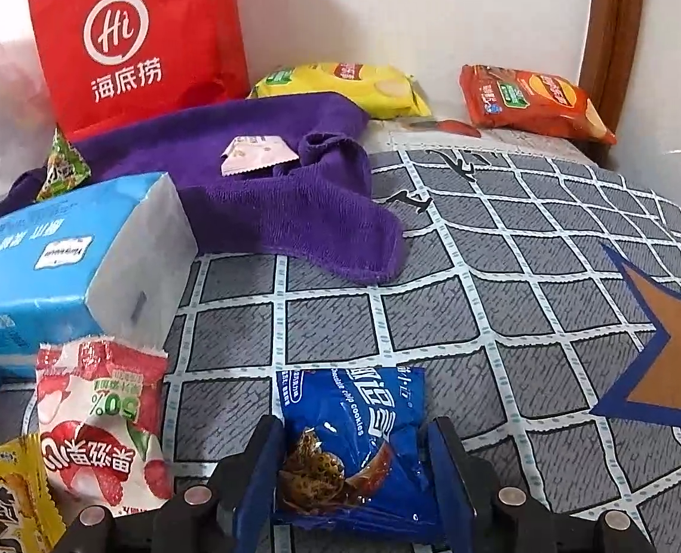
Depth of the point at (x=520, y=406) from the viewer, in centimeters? 11.6 centimeters
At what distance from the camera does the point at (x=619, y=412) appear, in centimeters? 10.8 centimeters
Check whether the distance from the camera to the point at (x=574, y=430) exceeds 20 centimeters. no
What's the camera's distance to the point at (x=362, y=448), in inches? 4.0 inches
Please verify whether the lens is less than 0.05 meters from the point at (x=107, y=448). no
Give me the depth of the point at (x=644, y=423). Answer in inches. 4.0 inches
